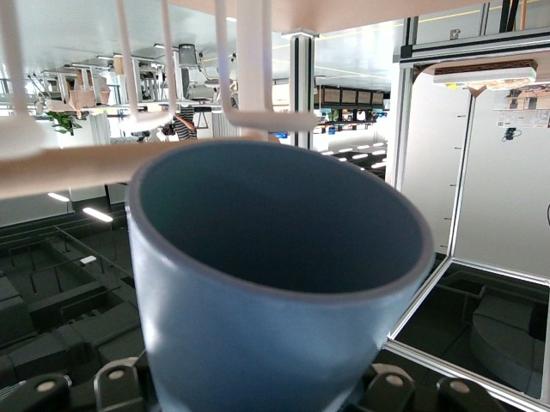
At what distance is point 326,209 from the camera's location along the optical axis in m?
0.124

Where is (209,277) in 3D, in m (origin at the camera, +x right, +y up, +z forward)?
(-0.013, -0.013, 0.065)

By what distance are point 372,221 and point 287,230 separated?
1.35 inches

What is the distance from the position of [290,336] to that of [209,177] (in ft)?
0.207

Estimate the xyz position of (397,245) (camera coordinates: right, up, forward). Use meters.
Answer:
(0.037, -0.011, 0.102)

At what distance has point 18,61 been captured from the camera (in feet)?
0.363

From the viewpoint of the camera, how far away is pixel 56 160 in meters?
0.104

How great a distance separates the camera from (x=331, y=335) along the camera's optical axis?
7.1 cm

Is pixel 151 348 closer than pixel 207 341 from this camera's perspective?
No

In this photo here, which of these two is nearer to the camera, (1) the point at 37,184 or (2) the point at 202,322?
(2) the point at 202,322

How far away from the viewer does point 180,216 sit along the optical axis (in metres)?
0.109

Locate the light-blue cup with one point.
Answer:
(265, 282)

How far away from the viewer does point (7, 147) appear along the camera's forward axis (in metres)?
0.097

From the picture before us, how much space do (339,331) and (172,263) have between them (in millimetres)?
38

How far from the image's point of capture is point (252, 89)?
15.6 cm

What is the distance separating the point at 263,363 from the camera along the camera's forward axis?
0.238 feet

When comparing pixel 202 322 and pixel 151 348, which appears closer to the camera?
pixel 202 322
